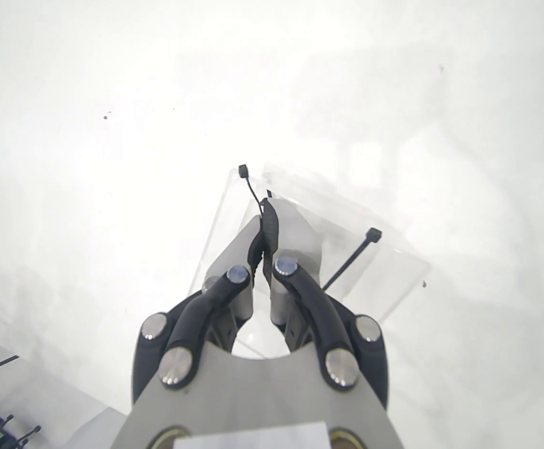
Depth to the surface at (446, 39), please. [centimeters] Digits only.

9.1

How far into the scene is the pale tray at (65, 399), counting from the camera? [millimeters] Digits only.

2101

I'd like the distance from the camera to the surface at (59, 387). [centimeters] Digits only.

204.3

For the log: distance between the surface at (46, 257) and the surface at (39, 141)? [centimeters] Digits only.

12.7

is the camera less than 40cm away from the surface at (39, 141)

yep

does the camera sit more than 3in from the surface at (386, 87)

yep

